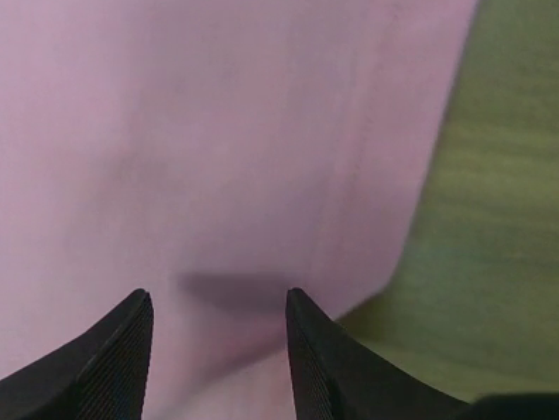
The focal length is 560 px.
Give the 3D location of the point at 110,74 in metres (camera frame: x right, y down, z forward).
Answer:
(-0.046, -0.037, 0.151)

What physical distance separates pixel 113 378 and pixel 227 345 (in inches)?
3.11

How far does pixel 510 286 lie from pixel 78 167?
0.127 m

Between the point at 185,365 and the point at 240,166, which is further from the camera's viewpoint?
the point at 185,365

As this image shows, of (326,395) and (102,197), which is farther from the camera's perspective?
(102,197)

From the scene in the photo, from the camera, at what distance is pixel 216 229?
0.161 metres

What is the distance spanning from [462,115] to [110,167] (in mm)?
97

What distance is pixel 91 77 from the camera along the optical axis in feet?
0.498

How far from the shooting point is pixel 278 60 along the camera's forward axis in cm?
14.6

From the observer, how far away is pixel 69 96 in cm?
15.4

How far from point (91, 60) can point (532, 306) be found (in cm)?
14.0

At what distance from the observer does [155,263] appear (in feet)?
0.546

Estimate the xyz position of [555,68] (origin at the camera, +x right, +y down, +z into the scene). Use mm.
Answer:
(67, -34, 141)

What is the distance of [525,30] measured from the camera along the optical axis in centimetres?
13.9

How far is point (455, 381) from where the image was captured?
0.168 m

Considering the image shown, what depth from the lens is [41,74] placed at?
153 mm

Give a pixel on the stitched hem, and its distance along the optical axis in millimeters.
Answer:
[384,156], 151 millimeters

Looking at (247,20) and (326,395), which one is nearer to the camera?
(326,395)
